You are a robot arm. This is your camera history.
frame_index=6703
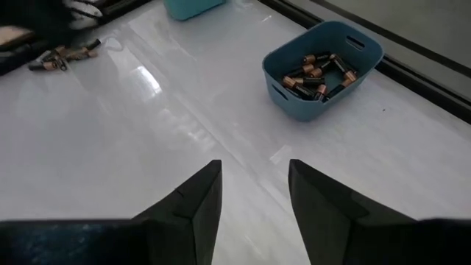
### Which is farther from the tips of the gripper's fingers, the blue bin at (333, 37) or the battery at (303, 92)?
The blue bin

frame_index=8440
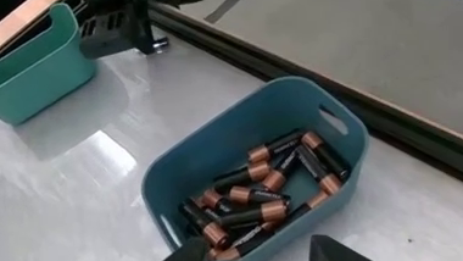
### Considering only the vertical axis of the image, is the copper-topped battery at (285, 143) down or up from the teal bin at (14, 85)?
Down

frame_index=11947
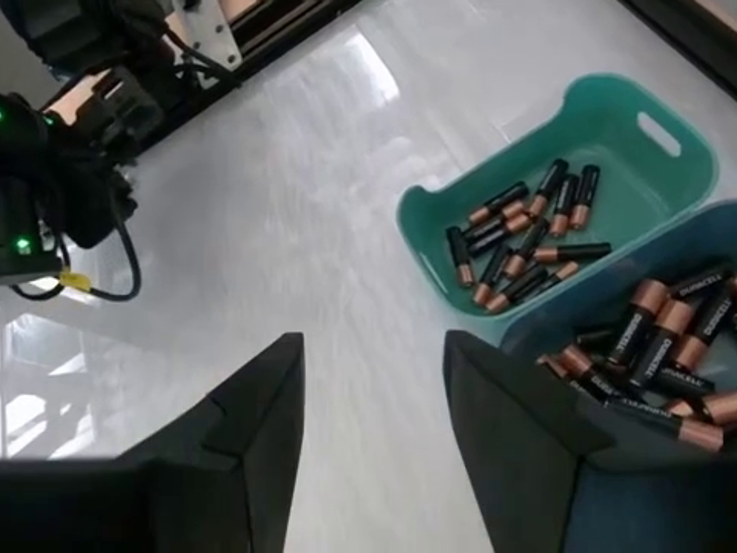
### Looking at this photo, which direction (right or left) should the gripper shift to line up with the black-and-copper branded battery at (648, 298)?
Right

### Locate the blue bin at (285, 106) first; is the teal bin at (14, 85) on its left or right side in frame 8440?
Left

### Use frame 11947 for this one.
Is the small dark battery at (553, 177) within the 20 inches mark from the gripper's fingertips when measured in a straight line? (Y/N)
Y

